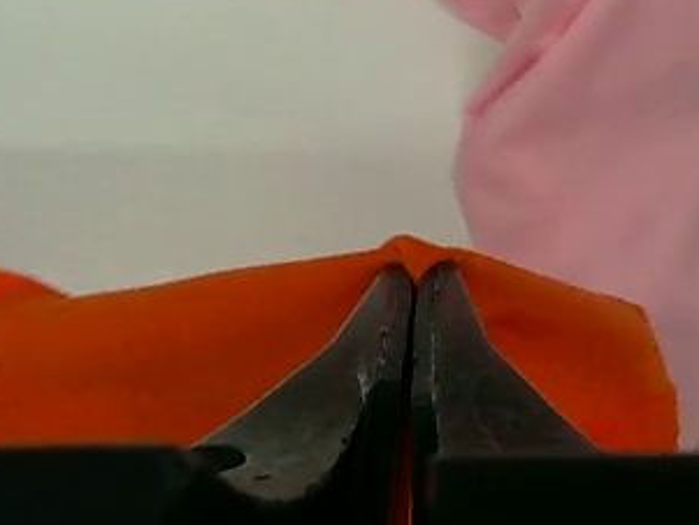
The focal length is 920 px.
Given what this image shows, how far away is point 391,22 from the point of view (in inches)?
17.17

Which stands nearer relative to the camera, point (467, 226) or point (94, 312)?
point (94, 312)

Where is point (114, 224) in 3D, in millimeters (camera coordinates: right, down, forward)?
(-106, -19, 436)

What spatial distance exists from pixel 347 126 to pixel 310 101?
0.02m

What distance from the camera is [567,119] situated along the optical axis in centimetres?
39.0

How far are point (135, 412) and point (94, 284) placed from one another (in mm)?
201

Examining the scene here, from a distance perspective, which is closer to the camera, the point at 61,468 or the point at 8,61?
the point at 61,468

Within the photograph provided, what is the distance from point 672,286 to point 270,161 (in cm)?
19.1

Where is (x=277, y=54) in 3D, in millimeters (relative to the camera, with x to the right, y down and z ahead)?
(-34, -100, 440)

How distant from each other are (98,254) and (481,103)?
0.19 meters

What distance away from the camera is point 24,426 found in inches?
9.91

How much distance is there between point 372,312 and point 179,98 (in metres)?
0.34

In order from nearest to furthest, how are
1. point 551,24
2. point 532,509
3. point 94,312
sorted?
point 532,509 < point 94,312 < point 551,24

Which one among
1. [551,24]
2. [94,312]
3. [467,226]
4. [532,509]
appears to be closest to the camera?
[532,509]

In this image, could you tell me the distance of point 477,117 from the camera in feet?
1.35

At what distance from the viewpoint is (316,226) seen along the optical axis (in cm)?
42.6

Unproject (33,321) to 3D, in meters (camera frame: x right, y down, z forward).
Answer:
(-0.080, 0.014, 0.248)

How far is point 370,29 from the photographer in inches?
17.20

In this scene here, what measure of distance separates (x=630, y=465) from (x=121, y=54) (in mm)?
444

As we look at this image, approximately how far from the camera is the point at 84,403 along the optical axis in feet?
0.81

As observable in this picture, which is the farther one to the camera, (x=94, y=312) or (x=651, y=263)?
(x=651, y=263)

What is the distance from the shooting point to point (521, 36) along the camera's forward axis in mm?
374

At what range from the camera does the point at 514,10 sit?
41.9cm
